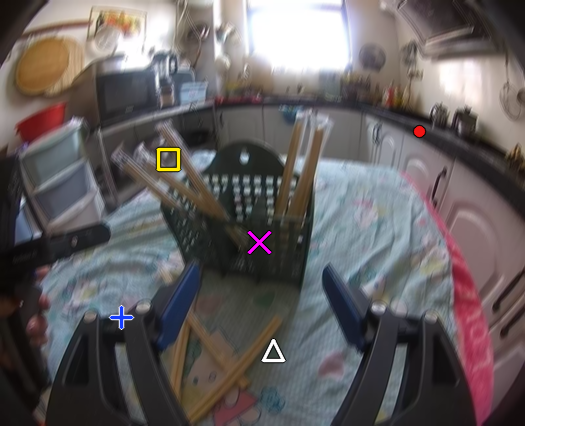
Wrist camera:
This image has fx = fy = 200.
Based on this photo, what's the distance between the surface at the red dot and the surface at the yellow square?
129.8 cm

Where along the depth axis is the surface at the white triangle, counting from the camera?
17.3 cm

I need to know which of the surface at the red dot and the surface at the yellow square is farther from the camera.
the surface at the yellow square

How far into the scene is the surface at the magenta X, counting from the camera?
21.5 cm

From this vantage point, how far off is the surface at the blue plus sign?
6.4 cm

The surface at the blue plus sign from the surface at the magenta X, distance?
16.3 cm

